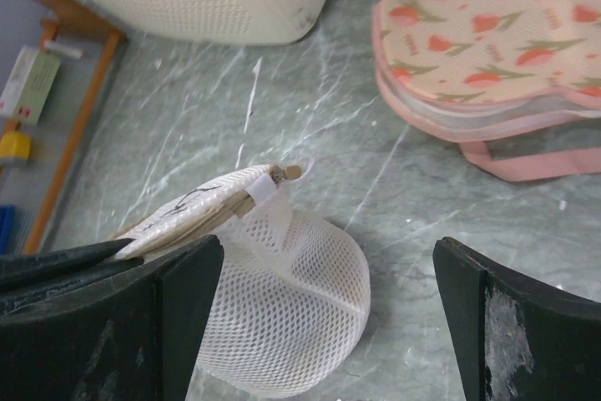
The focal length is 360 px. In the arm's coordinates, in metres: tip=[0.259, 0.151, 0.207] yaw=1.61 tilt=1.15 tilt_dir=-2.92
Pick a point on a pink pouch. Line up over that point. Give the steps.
Pink pouch: at (534, 41)
Going straight down, the gripper lands at: (417, 268)
Error right in the picture ≈ 0.118 m
Error up in the picture ≈ 0.191 m
Picture right, in the arm's axes = (cos(yaw), sin(yaw)) = (cos(1.61), sin(1.61)) = (-0.039, 0.999)
Picture up, in the arm's axes = (-sin(yaw), cos(yaw)) = (-0.999, -0.039)
Move = error right × picture right + error up × picture up = 0.118 × (-0.039, 0.999) + 0.191 × (-0.999, -0.039) = (-0.195, 0.110) m
Goal = tip + move = (0.259, 0.151) + (-0.195, 0.110) = (0.064, 0.261) m
Distance to move = √((-0.195)² + 0.110²) = 0.224 m
Lined up already (within 0.02 m)? 0.224 ≥ 0.02, so no
